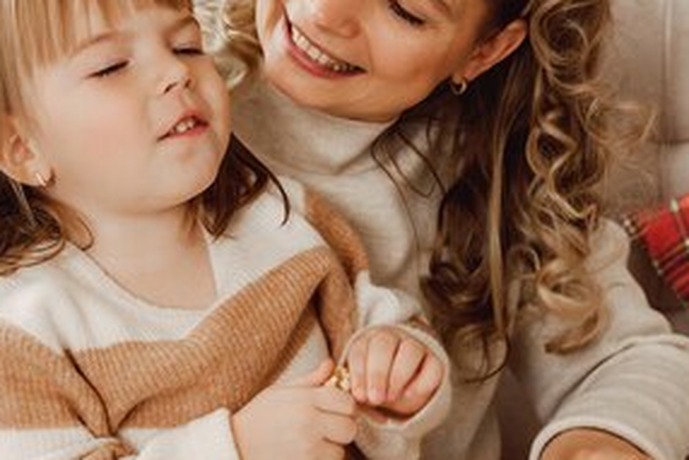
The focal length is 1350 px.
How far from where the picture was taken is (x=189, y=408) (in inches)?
44.2

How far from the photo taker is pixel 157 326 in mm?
1138

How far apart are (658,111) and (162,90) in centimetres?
92

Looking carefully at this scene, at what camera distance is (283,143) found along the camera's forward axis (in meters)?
1.34

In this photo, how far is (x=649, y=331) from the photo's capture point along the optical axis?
1405mm

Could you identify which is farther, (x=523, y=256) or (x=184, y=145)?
(x=523, y=256)

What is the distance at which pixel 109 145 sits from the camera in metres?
1.10

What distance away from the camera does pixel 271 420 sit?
1.00 meters

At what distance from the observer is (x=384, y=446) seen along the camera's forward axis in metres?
1.15

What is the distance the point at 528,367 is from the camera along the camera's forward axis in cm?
144

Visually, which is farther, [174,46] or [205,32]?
[205,32]

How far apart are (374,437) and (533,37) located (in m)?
0.44

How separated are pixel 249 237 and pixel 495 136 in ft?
1.05

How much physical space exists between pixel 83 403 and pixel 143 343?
74 mm

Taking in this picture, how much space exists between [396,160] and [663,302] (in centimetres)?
63

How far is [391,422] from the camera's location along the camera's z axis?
1102 millimetres

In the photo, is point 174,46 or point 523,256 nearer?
point 174,46

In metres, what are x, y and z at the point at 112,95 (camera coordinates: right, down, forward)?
(-0.19, -0.11, 1.09)

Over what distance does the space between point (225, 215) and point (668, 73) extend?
2.75ft

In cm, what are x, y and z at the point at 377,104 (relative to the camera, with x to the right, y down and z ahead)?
(3, -12, 130)

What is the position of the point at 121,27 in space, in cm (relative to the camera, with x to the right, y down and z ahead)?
(-18, -16, 110)
